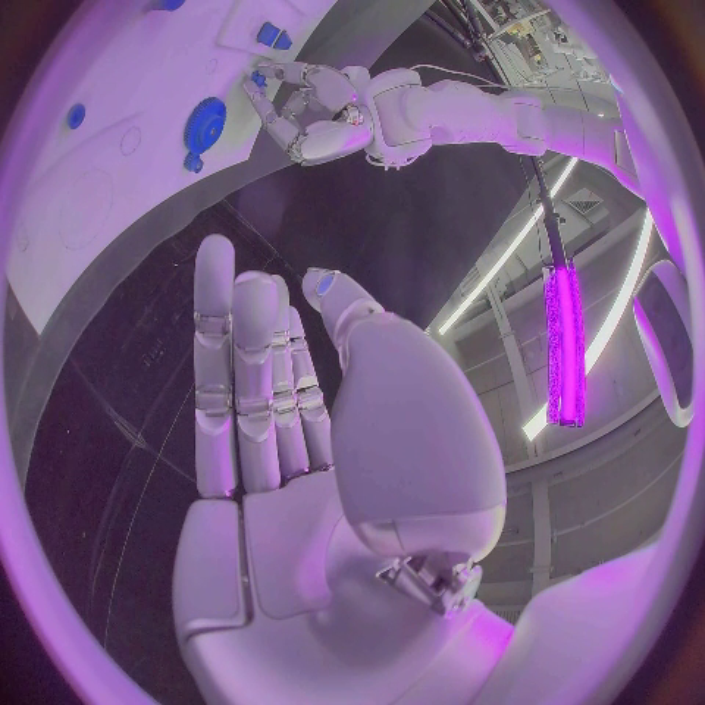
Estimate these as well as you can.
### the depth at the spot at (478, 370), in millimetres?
Roughly 2333 millimetres from the viewpoint.

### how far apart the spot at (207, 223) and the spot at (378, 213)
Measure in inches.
Estimated: 29.0 inches.

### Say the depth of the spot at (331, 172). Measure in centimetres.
About 66.6 centimetres from the camera.

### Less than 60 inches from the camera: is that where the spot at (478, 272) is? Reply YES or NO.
NO.

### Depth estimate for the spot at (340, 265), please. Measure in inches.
Close to 36.0 inches.

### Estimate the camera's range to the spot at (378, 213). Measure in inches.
Around 30.5 inches.

